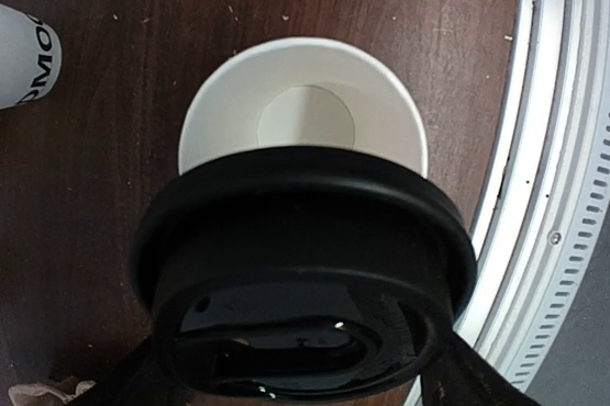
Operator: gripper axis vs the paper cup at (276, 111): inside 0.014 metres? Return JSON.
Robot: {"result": false}
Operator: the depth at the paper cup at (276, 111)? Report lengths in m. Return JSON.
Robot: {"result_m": 0.230}
